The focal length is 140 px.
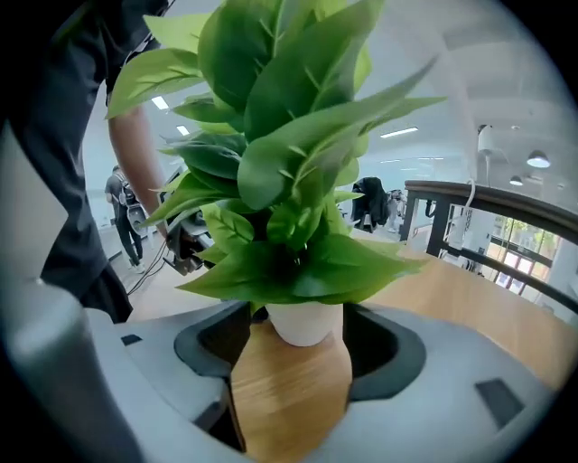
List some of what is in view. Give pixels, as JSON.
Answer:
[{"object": "small white pot", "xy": [305, 325]}]

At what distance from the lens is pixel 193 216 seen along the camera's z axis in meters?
0.164
